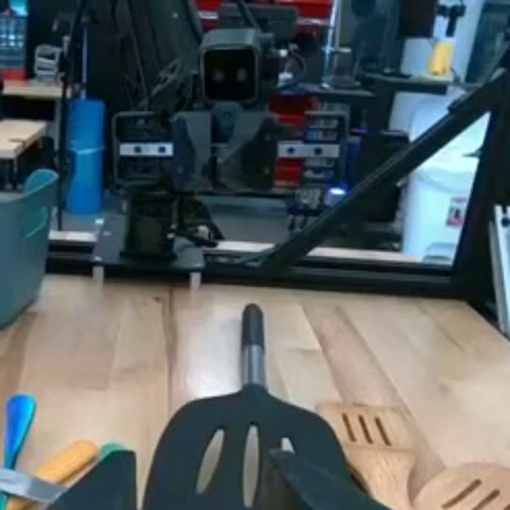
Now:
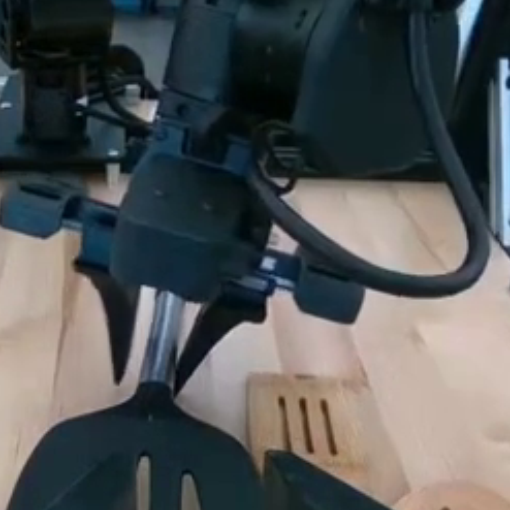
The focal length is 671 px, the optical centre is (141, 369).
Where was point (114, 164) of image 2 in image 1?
[196, 272]
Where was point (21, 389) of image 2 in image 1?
[144, 401]
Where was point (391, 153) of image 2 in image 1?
moved
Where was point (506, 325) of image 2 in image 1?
out of view
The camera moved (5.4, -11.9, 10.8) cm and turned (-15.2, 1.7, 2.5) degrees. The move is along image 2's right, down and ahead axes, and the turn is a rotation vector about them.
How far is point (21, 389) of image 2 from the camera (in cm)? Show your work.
In image 1: (144, 401)
Lens distortion: small
Without the rotation = (144, 401) rotated by (15.2, -1.7, -2.5) degrees = (121, 221)
Shift in y = 221 - 389 = -168 px
Pixels from centre = 221 - 369 = -148 px
Depth = (focal length · move down - pixels from centre · move ahead) / shift = (671 · (-11.9) - (-148) · 10.8) / (-168) = (-7984.9 - (-1598.4)) / (-168) = -6386.5 / (-168) = 38.0 cm
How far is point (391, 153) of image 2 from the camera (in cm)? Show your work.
In image 1: it moved, so can't triangulate
Depth by eye ≈ 24.5 cm
